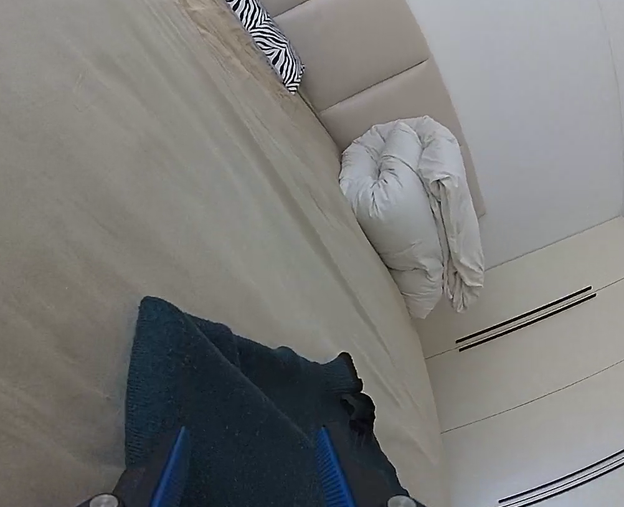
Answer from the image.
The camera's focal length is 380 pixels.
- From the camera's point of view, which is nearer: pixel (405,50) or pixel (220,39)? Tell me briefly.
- Pixel (220,39).
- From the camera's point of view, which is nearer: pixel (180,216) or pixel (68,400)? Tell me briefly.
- Pixel (68,400).
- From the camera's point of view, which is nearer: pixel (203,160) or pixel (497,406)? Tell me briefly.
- Pixel (203,160).
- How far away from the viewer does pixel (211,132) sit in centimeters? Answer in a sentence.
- Pixel (211,132) sits about 33.9 cm away.
